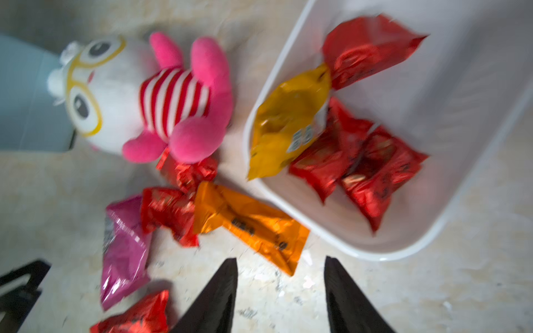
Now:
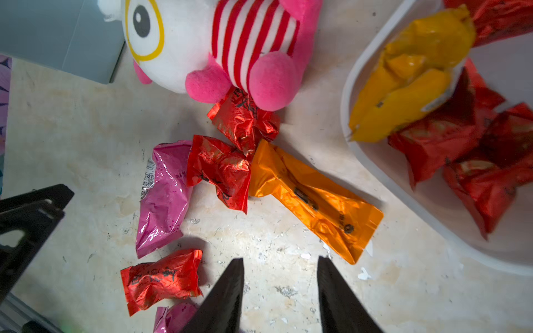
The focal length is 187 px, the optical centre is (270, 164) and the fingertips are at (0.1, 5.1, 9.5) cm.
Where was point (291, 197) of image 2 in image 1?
[234, 227]
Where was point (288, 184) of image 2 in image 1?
[226, 217]
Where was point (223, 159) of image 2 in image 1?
[174, 204]
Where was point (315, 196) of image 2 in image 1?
[253, 222]
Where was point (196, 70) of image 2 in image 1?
[131, 139]
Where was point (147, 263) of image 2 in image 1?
[116, 314]
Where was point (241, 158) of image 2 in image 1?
[188, 201]
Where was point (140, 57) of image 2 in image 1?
[85, 134]
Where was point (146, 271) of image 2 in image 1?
[114, 322]
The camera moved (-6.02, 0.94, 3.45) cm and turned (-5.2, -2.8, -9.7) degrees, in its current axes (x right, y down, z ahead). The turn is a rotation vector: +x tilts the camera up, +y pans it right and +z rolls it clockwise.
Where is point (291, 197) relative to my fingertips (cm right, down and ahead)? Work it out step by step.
Match in image 1: (234, 227)
Lens distortion: small
Corrected for the turn = (234, 227) rotated by (5.2, 2.8, 9.7) degrees = (236, 202)
Parallax in x = 236 − 291 = -55 px
Pixels from centre = 236 − 270 = -34 px
Depth = (focal length × move right − pixels from centre × move ahead) / parallax = (187 × (-6.02) − (-34) × 3.45) / (-55) = (-1125.74 − (-117.3)) / (-55) = -1008.44 / (-55) = 18.3 cm
Right of the camera ≈ 2.1 cm
Down from the camera ≈ 3.1 cm
From the fingertips = (right, down, depth) − fingertips = (2.1, 3.1, 18.3) − (0.1, 5.1, 9.5) = (2.0, -2.0, 8.8) cm
Would closing now pinch that exact spot? no
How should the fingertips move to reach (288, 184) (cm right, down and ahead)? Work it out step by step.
Match in image 1: (226, 217)
Lens distortion: small
Corrected for the turn = (226, 217) rotated by (5.2, 2.8, 9.7) degrees = (230, 192)
Parallax in x = 230 − 288 = -58 px
Pixels from centre = 230 − 270 = -40 px
Depth = (focal length × move right − pixels from centre × move ahead) / parallax = (187 × (-6.02) − (-40) × 3.45) / (-58) = (-1125.74 − (-138)) / (-58) = -987.74 / (-58) = 17.0 cm
Right of the camera = (x − centre x) × depth / focal length = (288 − 270) × 17.0 / 187 = 1.6 cm
Down from the camera = (y − centre y) × depth / focal length = (184 − 164) × 17.0 / 187 = 1.8 cm
From the fingertips = (right, down, depth) − fingertips = (1.6, 1.8, 17.0) − (0.1, 5.1, 9.5) = (1.5, -3.3, 7.5) cm
Would closing now pinch that exact spot? no
